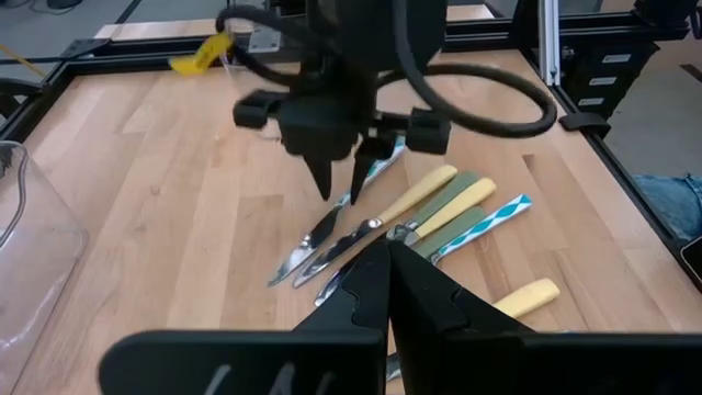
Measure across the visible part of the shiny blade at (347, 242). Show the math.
Real span ≈ 10.5 cm
Opposite edges: (293, 283), (377, 220)
Span in pixels = √((377 − 293)² + (283 − 220)²) = 105 px
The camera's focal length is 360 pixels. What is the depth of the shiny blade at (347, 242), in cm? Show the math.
Distance = focal length × real span / span in pixels = 360 × 10.5 / 105 = 36.0 cm
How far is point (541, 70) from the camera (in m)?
0.544
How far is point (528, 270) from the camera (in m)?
0.326
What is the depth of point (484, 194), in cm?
37.6
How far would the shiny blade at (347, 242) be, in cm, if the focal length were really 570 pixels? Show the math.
Distance = focal length × real span / span in pixels = 570 × 10.5 / 105 = 57.0 cm
